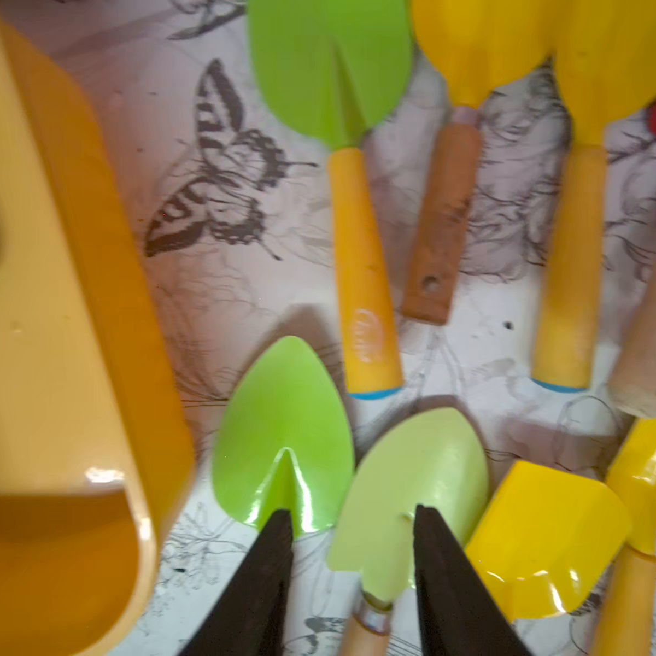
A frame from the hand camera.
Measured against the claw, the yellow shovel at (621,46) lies right.
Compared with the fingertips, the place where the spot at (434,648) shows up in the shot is lower.
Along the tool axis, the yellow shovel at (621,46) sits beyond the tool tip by 13.1 centimeters.
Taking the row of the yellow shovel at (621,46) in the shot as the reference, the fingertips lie below it.
